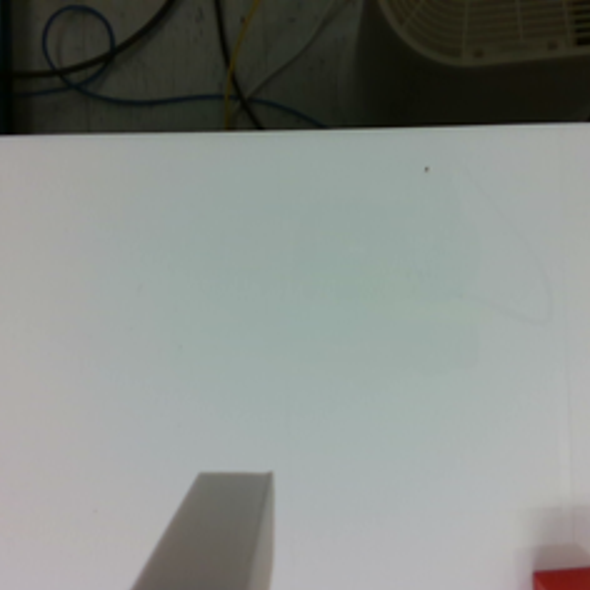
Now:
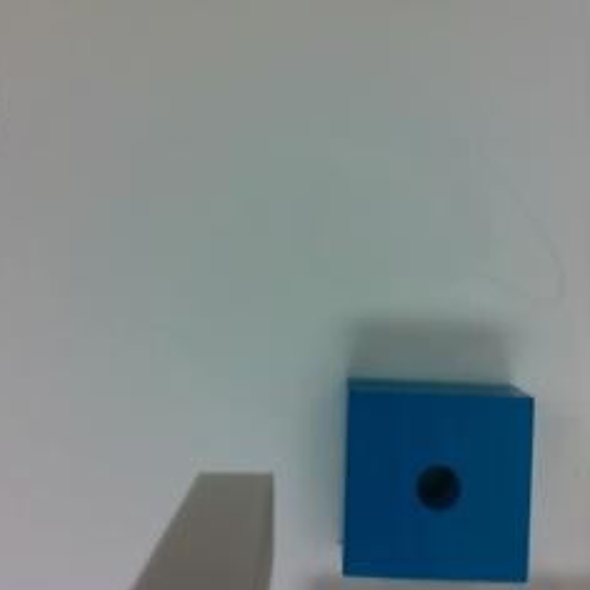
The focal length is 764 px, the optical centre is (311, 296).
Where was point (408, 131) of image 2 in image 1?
[324, 471]
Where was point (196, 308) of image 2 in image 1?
out of view
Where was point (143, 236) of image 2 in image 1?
[67, 574]
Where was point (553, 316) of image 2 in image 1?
out of view
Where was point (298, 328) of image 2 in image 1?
out of view
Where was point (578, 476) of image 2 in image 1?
out of view
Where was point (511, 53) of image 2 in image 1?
[421, 399]
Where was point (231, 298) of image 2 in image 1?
out of view
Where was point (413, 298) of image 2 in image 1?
out of view
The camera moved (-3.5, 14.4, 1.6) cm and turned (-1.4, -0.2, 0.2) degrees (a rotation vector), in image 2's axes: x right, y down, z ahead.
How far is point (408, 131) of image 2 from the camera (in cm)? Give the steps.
Match in image 1: (324, 471)
Lens distortion: small
With the camera's turn undone = (324, 471) rotated by (1.4, 0.2, -0.2) degrees = (327, 451)
Shift in y = 451 - 131 = 320 px
Pixels from centre = 451 - 296 = 155 px
Depth = (focal length × move down - pixels from centre × move ahead) / shift = (764 × 14.4 - 155 × 1.6) / 320 = (11001.6 - 248) / 320 = 10753.6 / 320 = 33.6 cm
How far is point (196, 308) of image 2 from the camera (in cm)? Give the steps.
Match in image 1: out of view, so can't triangulate
Estimated depth ≈ 33.9 cm
